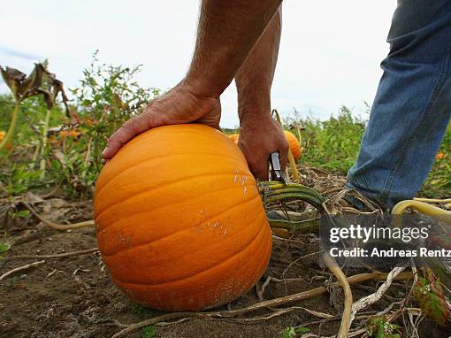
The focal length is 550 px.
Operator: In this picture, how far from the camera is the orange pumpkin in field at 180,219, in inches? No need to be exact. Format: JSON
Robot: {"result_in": 30}
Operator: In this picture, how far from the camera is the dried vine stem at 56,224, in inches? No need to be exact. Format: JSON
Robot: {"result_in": 46}
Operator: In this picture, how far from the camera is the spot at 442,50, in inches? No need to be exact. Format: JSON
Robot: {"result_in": 41}
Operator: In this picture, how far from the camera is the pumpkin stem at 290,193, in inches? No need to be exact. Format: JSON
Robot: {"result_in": 36}
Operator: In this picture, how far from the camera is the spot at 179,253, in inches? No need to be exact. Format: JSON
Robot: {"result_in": 30}
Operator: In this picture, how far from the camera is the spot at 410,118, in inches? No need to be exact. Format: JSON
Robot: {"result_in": 43}
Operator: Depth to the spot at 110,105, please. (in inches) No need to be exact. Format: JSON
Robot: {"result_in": 52}
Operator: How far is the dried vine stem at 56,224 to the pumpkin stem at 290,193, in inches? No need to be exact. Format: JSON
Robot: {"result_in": 22}
